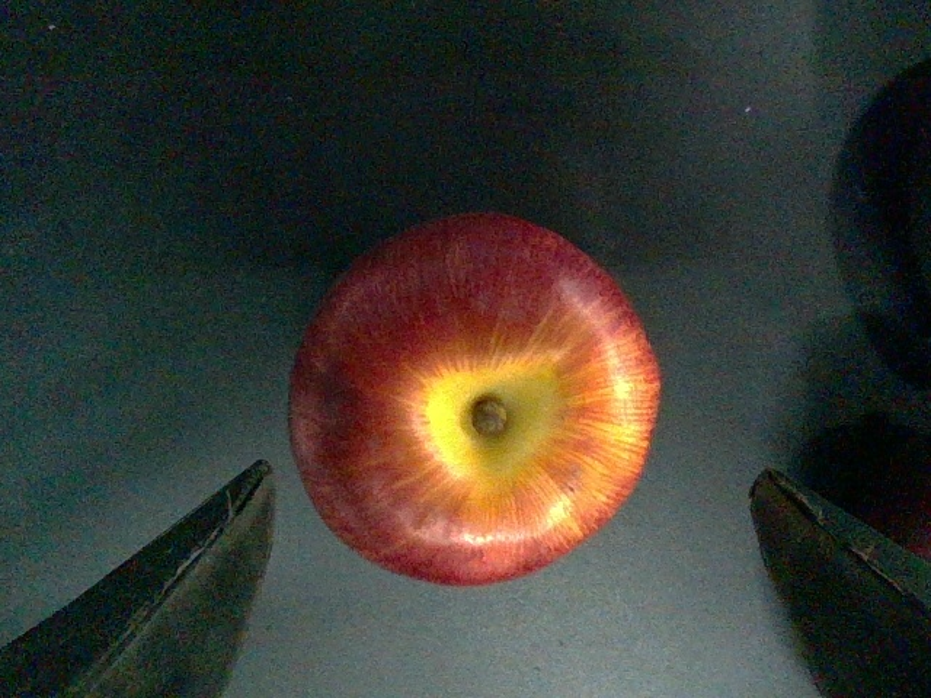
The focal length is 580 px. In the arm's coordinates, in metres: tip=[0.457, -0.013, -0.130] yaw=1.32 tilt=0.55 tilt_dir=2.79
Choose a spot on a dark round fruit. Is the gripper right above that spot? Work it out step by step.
Dark round fruit: at (890, 218)
Where the gripper would land: (511, 485)
Error right in the picture: about 0.115 m
Error up in the picture: about 0.064 m
Picture right, in the arm's axes = (cos(yaw), sin(yaw)) = (cos(1.32), sin(1.32)) = (0.248, 0.969)
Picture up, in the arm's axes = (-sin(yaw), cos(yaw)) = (-0.969, 0.248)
Move = error right * picture right + error up * picture up = 0.115 * (0.248, 0.969) + 0.064 * (-0.969, 0.248) = (-0.033, 0.127) m
Goal = tip + move = (0.457, -0.013) + (-0.033, 0.127) = (0.424, 0.114) m
Distance to move = sqrt((-0.033)^2 + 0.127^2) = 0.131 m
Lined up (within 0.02 m)? 0.131 >= 0.02, so no
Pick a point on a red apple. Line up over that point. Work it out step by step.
Red apple: at (476, 400)
Where the gripper would land: (511, 485)
Error right in the picture: about -0.007 m
Error up in the picture: about 0.015 m
Picture right, in the arm's axes = (cos(yaw), sin(yaw)) = (cos(1.32), sin(1.32)) = (0.248, 0.969)
Picture up, in the arm's axes = (-sin(yaw), cos(yaw)) = (-0.969, 0.248)
Move = error right * picture right + error up * picture up = -0.007 * (0.248, 0.969) + 0.015 * (-0.969, 0.248) = (-0.016, -0.003) m
Goal = tip + move = (0.457, -0.013) + (-0.016, -0.003) = (0.441, -0.016) m
Distance to move = sqrt((-0.016)^2 + (-0.003)^2) = 0.016 m
Already lined up (within 0.02 m)? 0.016 < 0.02, so yes
